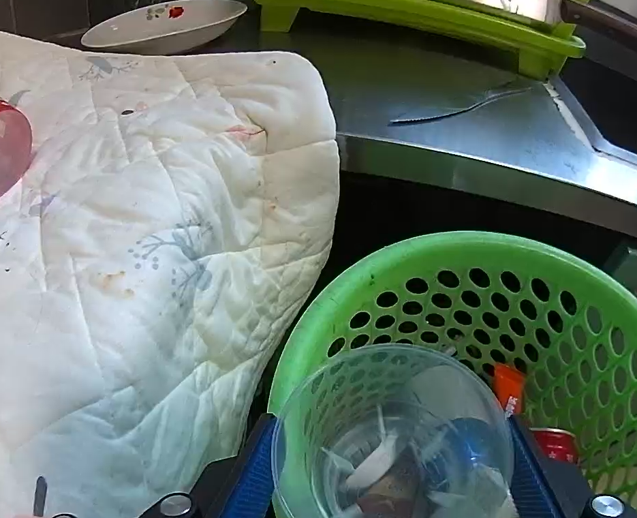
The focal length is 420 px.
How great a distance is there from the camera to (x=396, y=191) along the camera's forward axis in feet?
0.987

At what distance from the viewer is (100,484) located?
0.399 ft

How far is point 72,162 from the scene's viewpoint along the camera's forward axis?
226 millimetres

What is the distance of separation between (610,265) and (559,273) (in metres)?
0.124

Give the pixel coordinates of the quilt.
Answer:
[115,257]

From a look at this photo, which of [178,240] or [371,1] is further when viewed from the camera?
[371,1]

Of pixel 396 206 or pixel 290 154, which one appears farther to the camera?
pixel 396 206

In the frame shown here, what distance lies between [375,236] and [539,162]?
0.140 metres

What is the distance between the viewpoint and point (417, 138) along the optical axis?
0.915 ft

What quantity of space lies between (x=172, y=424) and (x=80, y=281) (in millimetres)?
77

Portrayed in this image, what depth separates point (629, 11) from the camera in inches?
20.18

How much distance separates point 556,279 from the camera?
0.830 feet

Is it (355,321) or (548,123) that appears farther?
(548,123)

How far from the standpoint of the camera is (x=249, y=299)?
10.04 inches

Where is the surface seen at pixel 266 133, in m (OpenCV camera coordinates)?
(-0.034, -0.079, 0.258)

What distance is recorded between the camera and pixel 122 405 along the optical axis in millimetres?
145

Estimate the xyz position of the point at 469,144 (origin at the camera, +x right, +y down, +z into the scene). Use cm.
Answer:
(10.4, -8.4, 28.0)

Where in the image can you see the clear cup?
[392, 454]

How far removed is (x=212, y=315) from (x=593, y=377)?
27.1 centimetres
